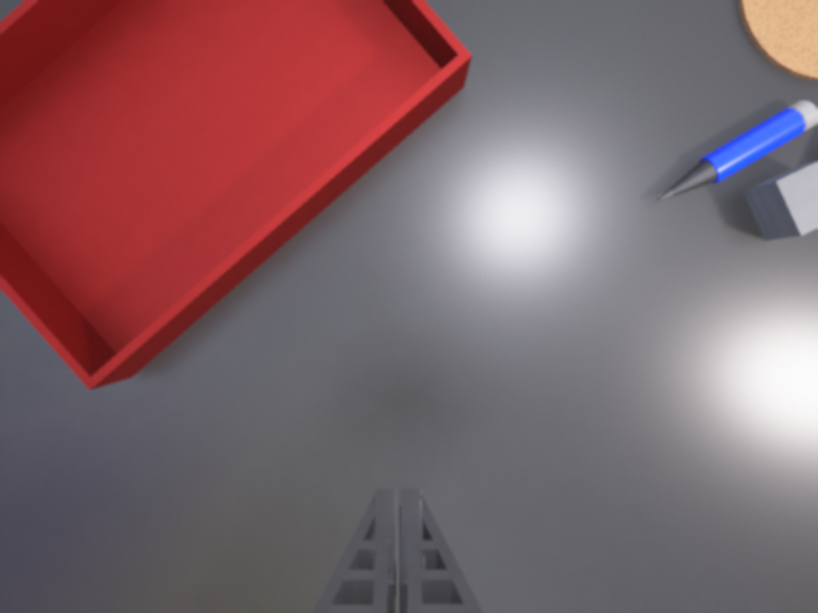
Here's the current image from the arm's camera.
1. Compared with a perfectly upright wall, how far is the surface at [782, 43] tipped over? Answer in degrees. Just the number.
90
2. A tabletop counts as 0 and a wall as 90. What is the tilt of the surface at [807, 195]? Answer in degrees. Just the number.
0
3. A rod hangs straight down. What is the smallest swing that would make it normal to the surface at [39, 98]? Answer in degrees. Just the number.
0
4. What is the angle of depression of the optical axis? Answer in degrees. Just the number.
89
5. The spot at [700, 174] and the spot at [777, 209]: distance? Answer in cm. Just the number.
4.1
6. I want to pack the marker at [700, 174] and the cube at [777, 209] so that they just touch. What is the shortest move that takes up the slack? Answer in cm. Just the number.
1.2
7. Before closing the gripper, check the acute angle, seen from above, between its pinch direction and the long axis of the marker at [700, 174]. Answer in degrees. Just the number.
31
